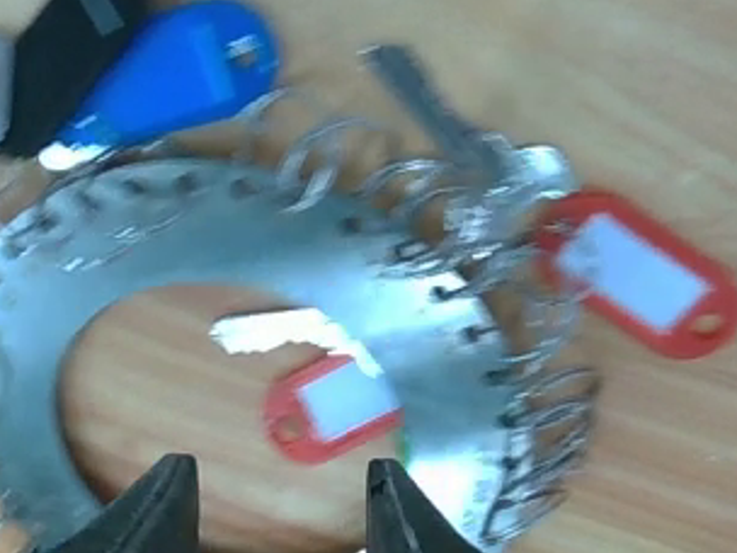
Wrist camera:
Horizontal move in the image needed to bring the red key tag at (631, 268) to the blue tag at (200, 61): left.
The blue tag at (200, 61) is the target; the vertical direction the red key tag at (631, 268) needs to travel in the image is up.
